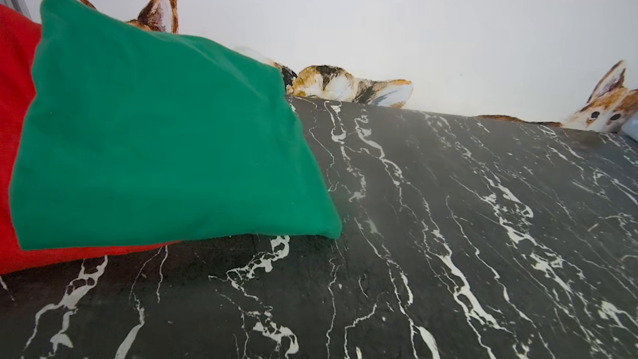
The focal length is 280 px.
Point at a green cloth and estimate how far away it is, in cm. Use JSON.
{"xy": [164, 150], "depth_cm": 18.9}
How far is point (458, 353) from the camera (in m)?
0.185
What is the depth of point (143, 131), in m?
0.192
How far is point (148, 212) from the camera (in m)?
0.169
